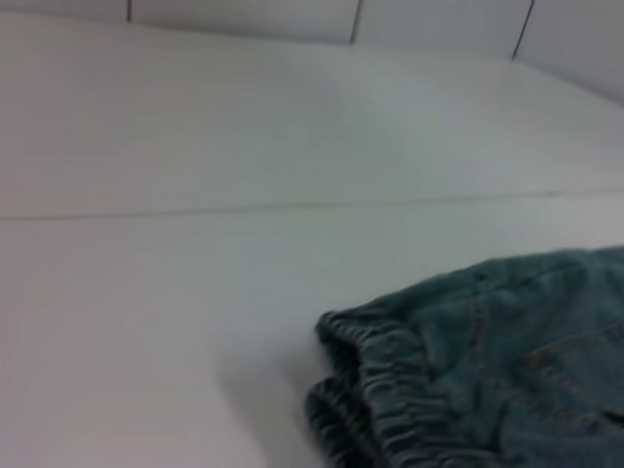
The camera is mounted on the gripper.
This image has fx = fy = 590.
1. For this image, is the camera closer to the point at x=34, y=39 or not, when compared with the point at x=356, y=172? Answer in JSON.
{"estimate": false}
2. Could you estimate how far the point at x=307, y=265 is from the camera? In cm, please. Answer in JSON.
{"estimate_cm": 39.0}
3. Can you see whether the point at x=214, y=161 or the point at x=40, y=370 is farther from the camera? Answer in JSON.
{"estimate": "point at x=214, y=161"}
